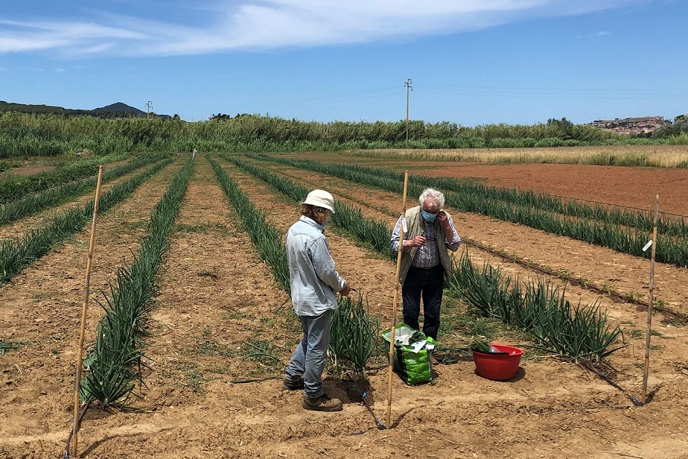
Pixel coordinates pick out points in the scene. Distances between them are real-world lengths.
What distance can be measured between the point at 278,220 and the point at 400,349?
28.2 feet

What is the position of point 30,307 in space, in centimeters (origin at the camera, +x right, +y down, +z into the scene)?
(-317, 79, 587)

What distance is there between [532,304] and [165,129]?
170ft

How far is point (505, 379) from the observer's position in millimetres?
4199

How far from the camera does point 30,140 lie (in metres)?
36.7

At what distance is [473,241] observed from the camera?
9945 mm

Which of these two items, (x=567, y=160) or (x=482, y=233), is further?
(x=567, y=160)

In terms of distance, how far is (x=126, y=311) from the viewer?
4711 mm

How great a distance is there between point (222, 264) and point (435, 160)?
33930mm

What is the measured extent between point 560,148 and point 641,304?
175ft

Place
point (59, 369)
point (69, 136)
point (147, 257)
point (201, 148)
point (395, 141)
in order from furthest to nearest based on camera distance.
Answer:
point (395, 141)
point (201, 148)
point (69, 136)
point (147, 257)
point (59, 369)

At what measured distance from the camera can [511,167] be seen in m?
31.2

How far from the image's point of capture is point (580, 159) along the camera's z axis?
3281cm

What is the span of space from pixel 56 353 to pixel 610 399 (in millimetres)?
4194

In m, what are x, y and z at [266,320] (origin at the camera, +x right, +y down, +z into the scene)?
(-0.75, 0.88, 5.62)

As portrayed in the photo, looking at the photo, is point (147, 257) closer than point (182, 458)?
No

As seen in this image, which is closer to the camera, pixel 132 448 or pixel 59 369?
pixel 132 448

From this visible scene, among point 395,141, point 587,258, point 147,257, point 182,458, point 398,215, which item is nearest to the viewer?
point 182,458

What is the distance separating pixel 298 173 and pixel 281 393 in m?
22.9

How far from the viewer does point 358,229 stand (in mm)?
9773

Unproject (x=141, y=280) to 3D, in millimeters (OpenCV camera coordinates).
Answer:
(-2031, 512, 5824)

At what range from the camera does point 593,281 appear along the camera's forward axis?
705cm

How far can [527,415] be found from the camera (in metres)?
3.71
